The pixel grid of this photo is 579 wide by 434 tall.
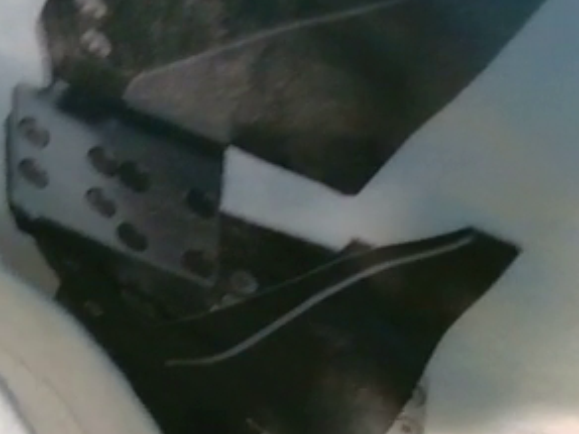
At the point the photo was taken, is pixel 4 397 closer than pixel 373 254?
No

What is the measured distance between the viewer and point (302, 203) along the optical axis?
3.76 inches

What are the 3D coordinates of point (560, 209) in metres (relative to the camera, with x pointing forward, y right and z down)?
(0.085, 0.030, -0.001)

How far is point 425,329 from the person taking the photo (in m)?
0.097

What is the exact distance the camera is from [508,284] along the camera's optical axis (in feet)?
0.299

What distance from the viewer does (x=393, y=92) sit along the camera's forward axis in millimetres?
85

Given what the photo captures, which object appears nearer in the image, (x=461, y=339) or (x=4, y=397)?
(x=461, y=339)

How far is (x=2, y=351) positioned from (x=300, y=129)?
0.200 ft

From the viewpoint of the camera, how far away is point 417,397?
10.3 centimetres

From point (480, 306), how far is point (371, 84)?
0.100ft

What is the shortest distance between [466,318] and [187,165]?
4.0 centimetres

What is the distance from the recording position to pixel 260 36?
87 millimetres

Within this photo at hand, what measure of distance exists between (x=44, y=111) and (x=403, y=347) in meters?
0.055

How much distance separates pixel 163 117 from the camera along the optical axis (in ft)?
0.314

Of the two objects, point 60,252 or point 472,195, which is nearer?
point 472,195

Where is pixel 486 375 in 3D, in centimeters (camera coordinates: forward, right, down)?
(9.8, 2.6, 2.1)

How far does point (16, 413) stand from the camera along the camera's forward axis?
0.397 ft

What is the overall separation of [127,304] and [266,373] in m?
0.022

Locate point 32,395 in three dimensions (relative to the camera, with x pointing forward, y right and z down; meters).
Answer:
(0.121, -0.039, 0.027)

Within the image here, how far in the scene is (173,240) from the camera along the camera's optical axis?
0.337ft
